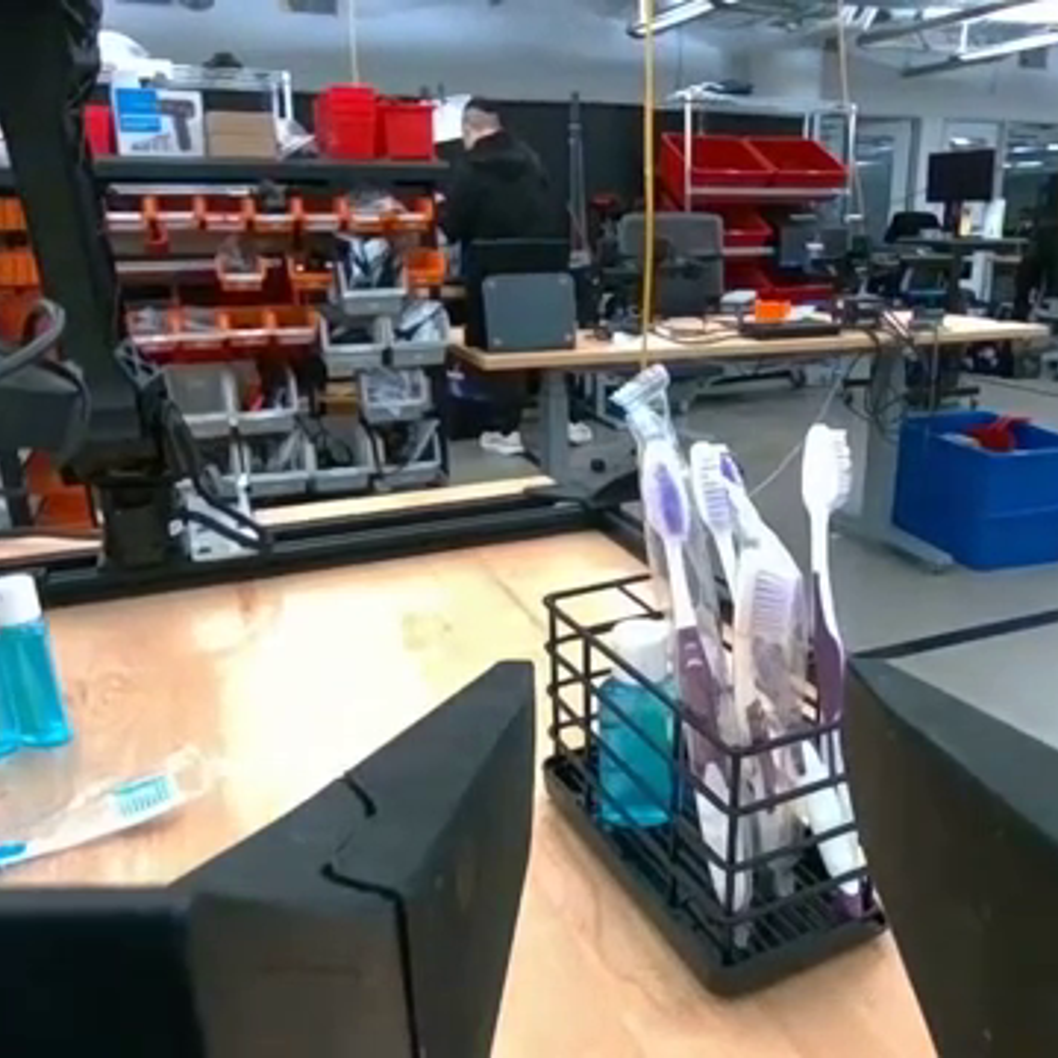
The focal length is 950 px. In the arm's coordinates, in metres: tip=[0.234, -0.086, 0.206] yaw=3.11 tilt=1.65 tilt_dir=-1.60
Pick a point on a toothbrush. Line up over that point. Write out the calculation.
Toothbrush: at (163, 792)
Where the gripper would land: below the image
Offset right in the image: about -0.224 m
Offset up in the image: about 0.300 m
Image right, in the arm's axes = (cos(yaw), sin(yaw)) = (cos(3.11), sin(3.11)) = (-1.000, 0.032)
Image up, in the arm's axes = (-sin(yaw), cos(yaw)) = (-0.032, -1.000)
Move = offset right * image right + offset up * image up = -0.224 * (-1.000, 0.032) + 0.300 * (-0.032, -1.000) = (0.214, -0.307) m
Target = tip + move = (0.234, -0.086) + (0.214, -0.307) = (0.448, -0.393) m
Length of the move = sqrt(0.214^2 + (-0.307)^2) = 0.374 m
Lined up already (within 0.02 m)? 0.374 >= 0.02, so no
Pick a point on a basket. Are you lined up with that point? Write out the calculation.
Basket: at (750, 944)
Where the gripper would land: below the image
Offset right in the image: about 0.040 m
Offset up in the image: about 0.186 m
Image right, in the arm's axes = (cos(yaw), sin(yaw)) = (cos(3.11), sin(3.11)) = (-1.000, 0.032)
Image up, in the arm's axes = (-sin(yaw), cos(yaw)) = (-0.032, -1.000)
Move = offset right * image right + offset up * image up = 0.040 * (-1.000, 0.032) + 0.186 * (-0.032, -1.000) = (-0.046, -0.185) m
Target = tip + move = (0.234, -0.086) + (-0.046, -0.185) = (0.188, -0.271) m
Length of the move = sqrt((-0.046)^2 + (-0.185)^2) = 0.191 m
Lined up (within 0.02 m)? 0.191 >= 0.02, so no
